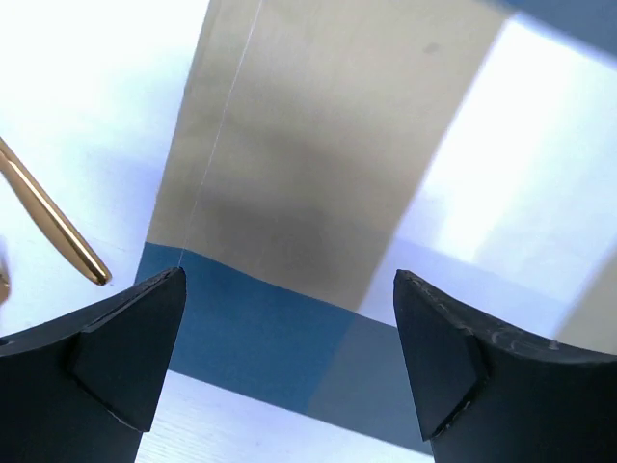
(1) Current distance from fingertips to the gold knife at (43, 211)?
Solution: 190mm.
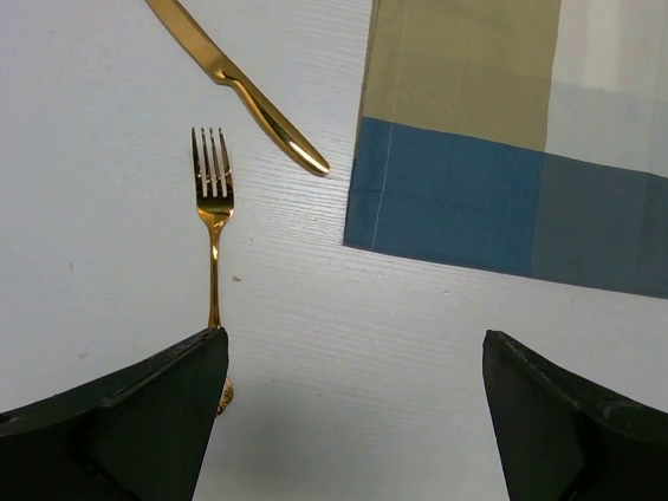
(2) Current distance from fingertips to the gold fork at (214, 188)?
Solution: 233mm.
